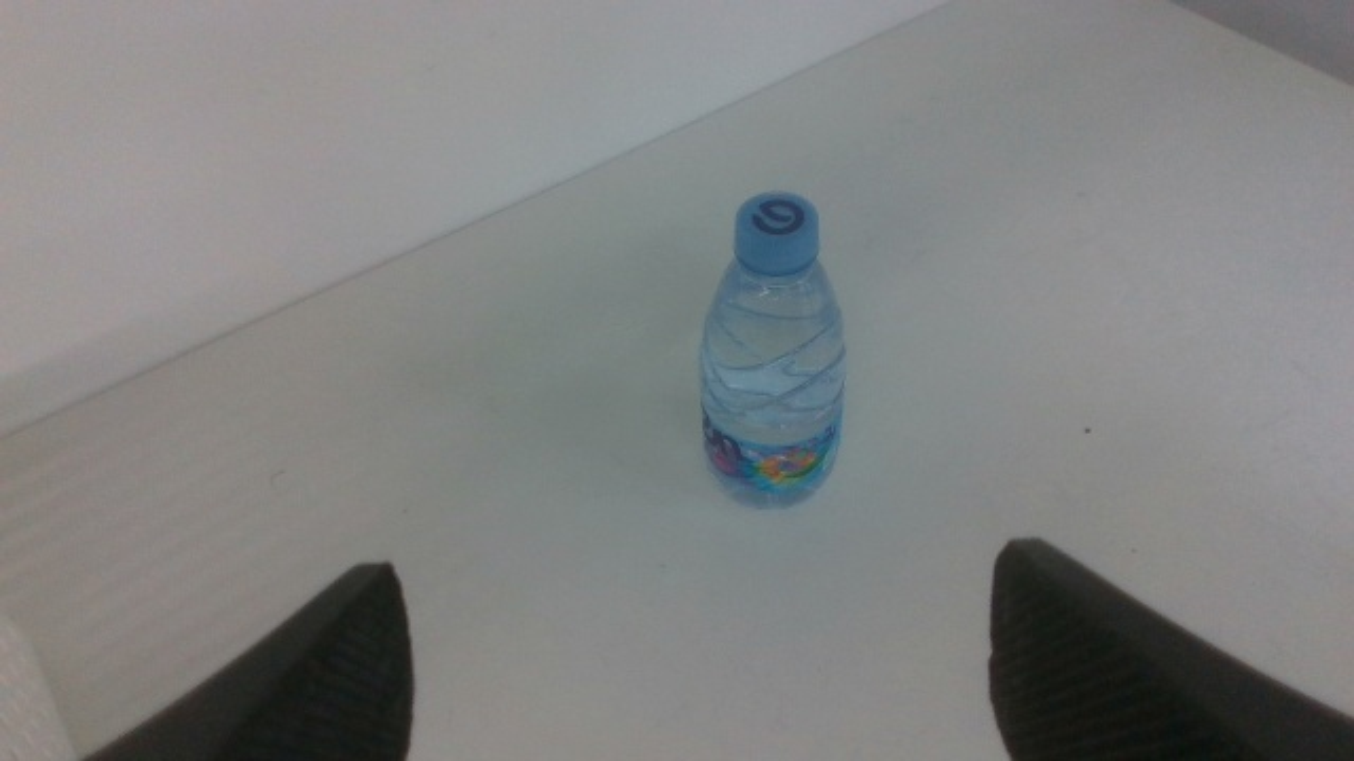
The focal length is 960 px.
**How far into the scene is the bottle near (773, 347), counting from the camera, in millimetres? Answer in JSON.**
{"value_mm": 378}

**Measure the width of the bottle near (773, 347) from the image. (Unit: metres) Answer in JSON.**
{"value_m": 0.060}

